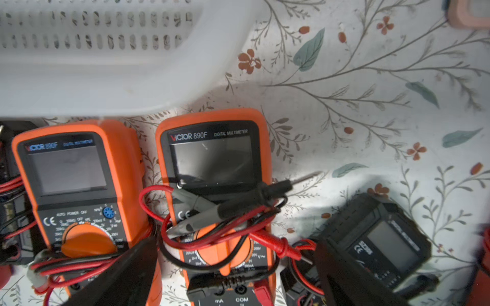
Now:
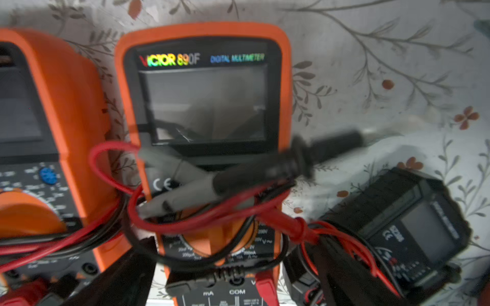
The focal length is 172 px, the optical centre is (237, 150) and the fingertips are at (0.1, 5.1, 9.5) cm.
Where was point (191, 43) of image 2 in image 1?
[202, 126]
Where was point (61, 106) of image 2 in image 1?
[119, 166]
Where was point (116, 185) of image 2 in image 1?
[155, 216]
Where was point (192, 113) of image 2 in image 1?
[202, 167]
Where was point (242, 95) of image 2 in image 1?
[235, 154]
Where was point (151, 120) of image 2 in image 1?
[177, 174]
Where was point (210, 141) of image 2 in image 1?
[216, 184]
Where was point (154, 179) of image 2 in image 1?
[179, 212]
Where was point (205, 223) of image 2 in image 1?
[213, 242]
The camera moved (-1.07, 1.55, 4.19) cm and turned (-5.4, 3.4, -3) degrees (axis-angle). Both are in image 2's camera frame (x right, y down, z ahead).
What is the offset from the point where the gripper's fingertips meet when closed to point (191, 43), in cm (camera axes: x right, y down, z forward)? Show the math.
Same point in image 1: (202, 126)
Lens distortion: small
With the camera's turn undone = (202, 126) rotated by (5.4, -3.4, 3) degrees = (192, 107)
Parallax in y = 107 - 43 = 64 px
Pixels from centre = 107 - 150 = -43 px
Depth = (focal length * move down - pixels from centre * move ahead) / parallax = (172 * 1.55 - (-43) * 4.19) / 64 = (266.6 - (-180.17)) / 64 = 446.77 / 64 = 7.0 cm
Right of the camera: about -1.9 cm
Down from the camera: about -4.0 cm
From the fingertips = (right, down, depth) - fingertips = (-1.9, -4.0, 7.0) - (0.1, 5.1, 9.5) = (-2.0, -9.1, -2.5) cm
Between the fingers? no
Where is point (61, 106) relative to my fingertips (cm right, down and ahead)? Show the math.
Same point in image 1: (119, 166)
Lens distortion: small
With the camera's turn undone = (119, 166) rotated by (5.4, -3.4, 3) degrees = (103, 143)
Parallax in x = 103 - 61 = 42 px
Pixels from centre = 103 - 237 = -134 px
Depth = (focal length * move right - pixels from centre * move ahead) / parallax = (172 * (-1.07) - (-134) * 4.19) / 42 = (-184.04 - (-561.46)) / 42 = 377.42 / 42 = 9.0 cm
Right of the camera: about -9.2 cm
Down from the camera: about -2.1 cm
From the fingertips = (right, down, depth) - fingertips = (-9.2, -2.1, 9.0) - (0.1, 5.1, 9.5) = (-9.3, -7.2, -0.5) cm
Between the fingers? no
